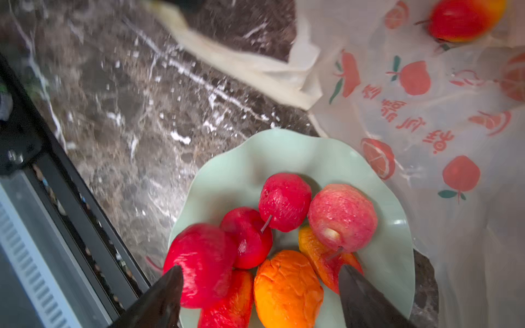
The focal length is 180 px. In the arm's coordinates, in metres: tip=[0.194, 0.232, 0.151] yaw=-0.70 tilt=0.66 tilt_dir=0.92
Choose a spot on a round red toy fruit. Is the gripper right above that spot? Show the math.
Round red toy fruit: pixel (341, 213)
Going straight down, the gripper lands at: (264, 241)
Offset right in the picture ≈ 0.066 m
Offset up in the picture ≈ 0.027 m
Picture right, in the arm's axes = (cos(yaw), sin(yaw)) = (cos(-0.70), sin(-0.70)) = (0.765, -0.644)
Picture up, in the arm's axes = (-sin(yaw), cos(yaw)) = (0.644, 0.765)
Move = offset right × picture right + offset up × picture up = 0.066 × (0.765, -0.644) + 0.027 × (0.644, 0.765) = (0.068, -0.022) m
Goal = tip + move = (0.194, 0.232) + (0.068, -0.022) = (0.262, 0.210) m
Length of the move = √(0.068² + (-0.022)²) = 0.071 m
Lined up (within 0.02 m)? 0.071 ≥ 0.02, so no
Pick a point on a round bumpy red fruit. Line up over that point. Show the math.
Round bumpy red fruit: pixel (241, 223)
Going straight down, the gripper lands at: (264, 241)
Offset right in the picture ≈ -0.023 m
Offset up in the picture ≈ 0.016 m
Picture right, in the arm's axes = (cos(yaw), sin(yaw)) = (cos(-0.70), sin(-0.70)) = (0.765, -0.644)
Picture up, in the arm's axes = (-sin(yaw), cos(yaw)) = (0.644, 0.765)
Move = offset right × picture right + offset up × picture up = -0.023 × (0.765, -0.644) + 0.016 × (0.644, 0.765) = (-0.007, 0.027) m
Goal = tip + move = (0.194, 0.232) + (-0.007, 0.027) = (0.187, 0.259) m
Length of the move = √((-0.007)² + 0.027²) = 0.028 m
Already lined up (within 0.02 m)? 0.028 ≥ 0.02, so no
